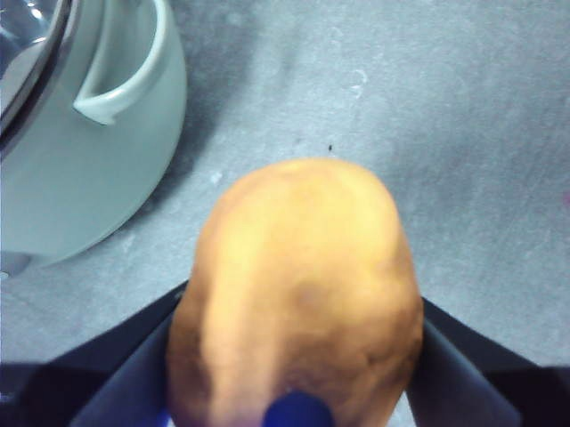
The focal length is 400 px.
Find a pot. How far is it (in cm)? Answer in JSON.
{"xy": [90, 170], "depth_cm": 21.7}
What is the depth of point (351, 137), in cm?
28.9
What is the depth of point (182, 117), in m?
0.277
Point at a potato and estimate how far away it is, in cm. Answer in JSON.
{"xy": [298, 294], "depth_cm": 7.8}
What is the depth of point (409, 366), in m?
0.092
